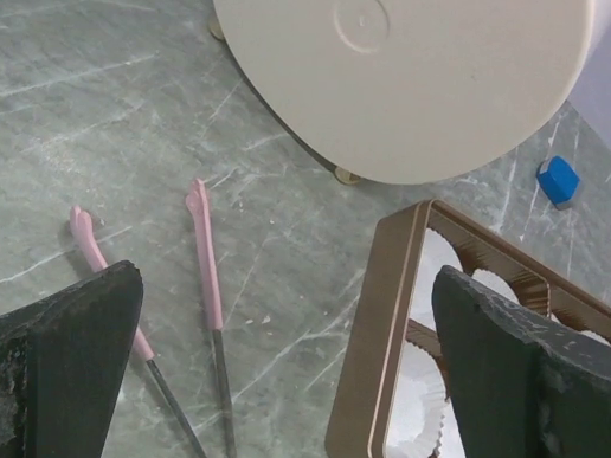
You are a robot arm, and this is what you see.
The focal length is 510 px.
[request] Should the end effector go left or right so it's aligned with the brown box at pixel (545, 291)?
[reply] Right.
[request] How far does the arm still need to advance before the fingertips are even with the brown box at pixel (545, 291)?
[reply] About 14.9 centimeters.
